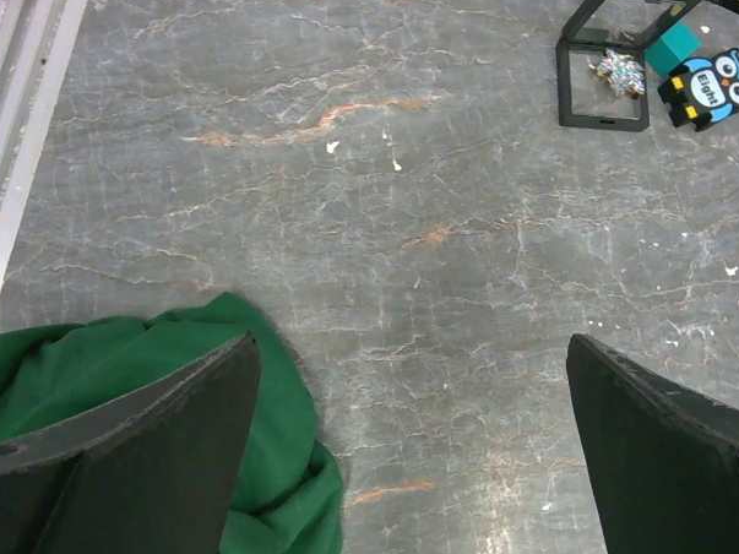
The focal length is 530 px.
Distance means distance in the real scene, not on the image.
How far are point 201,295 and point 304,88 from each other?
0.162 m

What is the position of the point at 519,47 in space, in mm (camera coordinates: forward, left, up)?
(400, -116, 177)

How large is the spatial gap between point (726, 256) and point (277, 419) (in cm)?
34.7

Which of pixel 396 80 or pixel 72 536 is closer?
pixel 72 536

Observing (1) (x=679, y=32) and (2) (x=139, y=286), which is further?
(1) (x=679, y=32)

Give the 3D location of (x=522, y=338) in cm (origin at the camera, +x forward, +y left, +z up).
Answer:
(36.2, -10.7, -4.3)

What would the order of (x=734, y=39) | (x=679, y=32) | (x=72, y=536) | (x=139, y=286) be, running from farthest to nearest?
(x=734, y=39) → (x=679, y=32) → (x=139, y=286) → (x=72, y=536)

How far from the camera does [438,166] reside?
0.380m

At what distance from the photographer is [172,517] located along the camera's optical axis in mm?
99

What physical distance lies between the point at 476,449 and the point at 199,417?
10.79 inches

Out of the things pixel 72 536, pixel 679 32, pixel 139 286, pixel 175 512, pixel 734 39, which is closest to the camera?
pixel 72 536

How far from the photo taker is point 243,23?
391 millimetres

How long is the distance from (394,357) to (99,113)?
25.7cm

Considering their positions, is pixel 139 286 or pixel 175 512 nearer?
pixel 175 512

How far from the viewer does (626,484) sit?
0.334ft

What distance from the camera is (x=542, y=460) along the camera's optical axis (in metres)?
0.349

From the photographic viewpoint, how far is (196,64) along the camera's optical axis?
384 mm

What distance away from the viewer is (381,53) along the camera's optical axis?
1.288ft

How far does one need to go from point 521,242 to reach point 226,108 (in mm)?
228

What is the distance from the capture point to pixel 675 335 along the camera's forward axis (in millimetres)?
368

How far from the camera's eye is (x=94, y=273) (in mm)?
357

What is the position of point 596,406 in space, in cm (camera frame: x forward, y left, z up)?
(12.0, -5.4, -3.1)

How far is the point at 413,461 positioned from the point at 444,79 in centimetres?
27.4
